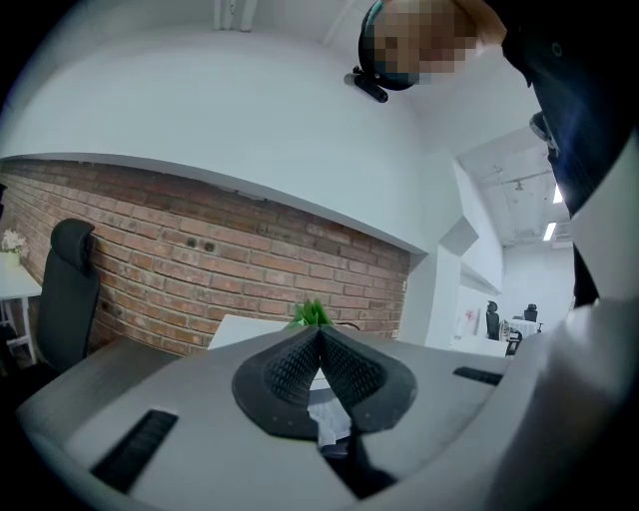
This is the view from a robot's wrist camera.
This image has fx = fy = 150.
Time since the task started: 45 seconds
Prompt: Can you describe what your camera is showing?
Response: A wide-angle view of an office with a brick wall, white upper walls, black office chairs and a green plant, with a dark textured gripper in front and a person leaning in at the top right.

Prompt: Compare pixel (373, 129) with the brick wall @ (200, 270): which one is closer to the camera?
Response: The brick wall @ (200, 270)

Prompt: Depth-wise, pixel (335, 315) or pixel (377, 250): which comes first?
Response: Pixel (335, 315)

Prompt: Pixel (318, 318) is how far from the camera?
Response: 29.9 centimeters

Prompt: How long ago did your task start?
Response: 45 seconds ago

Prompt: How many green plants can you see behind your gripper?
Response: One

